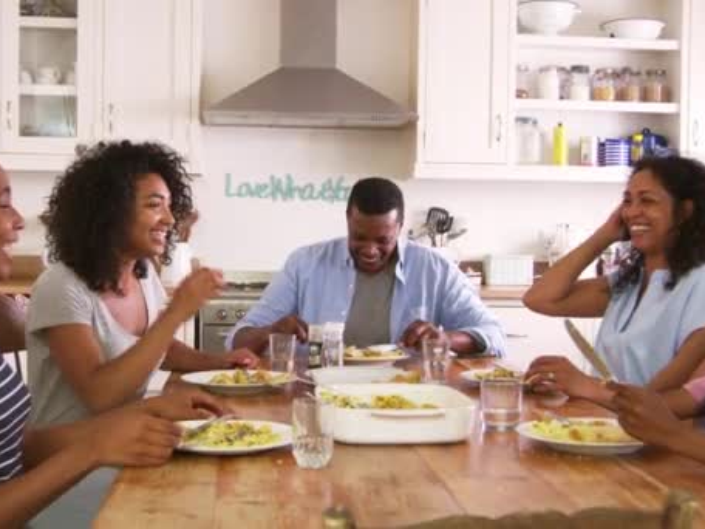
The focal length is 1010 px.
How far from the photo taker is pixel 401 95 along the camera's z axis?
4.79 m

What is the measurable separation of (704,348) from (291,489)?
1.11 m

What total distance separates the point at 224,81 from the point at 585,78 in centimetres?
168

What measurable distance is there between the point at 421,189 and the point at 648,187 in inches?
97.3

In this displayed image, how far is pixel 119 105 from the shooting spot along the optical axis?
4.43 metres

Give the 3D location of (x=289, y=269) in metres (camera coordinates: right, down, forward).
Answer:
(-0.20, 0.02, 3.19)

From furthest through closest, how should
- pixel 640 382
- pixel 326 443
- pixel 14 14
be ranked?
pixel 14 14 → pixel 640 382 → pixel 326 443

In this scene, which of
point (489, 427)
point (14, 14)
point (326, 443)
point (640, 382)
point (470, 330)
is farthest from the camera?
point (14, 14)

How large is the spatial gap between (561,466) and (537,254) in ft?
11.4

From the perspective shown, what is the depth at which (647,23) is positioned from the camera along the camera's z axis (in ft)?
15.2

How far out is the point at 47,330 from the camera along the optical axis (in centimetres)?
205

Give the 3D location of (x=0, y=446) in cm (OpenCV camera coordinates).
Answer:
(-54, 28, 157)

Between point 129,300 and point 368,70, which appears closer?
point 129,300

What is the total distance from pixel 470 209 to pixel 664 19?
1.32 meters

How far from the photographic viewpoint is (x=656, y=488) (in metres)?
1.34

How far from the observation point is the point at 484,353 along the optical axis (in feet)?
9.13

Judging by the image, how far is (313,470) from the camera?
1443 millimetres

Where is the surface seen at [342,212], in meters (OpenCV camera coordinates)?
(-0.05, -0.24, 4.78)

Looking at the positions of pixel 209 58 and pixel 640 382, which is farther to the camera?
pixel 209 58

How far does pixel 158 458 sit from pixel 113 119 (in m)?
3.20

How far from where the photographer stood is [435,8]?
4.48m

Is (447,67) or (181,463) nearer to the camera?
(181,463)

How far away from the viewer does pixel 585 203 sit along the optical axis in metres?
4.90
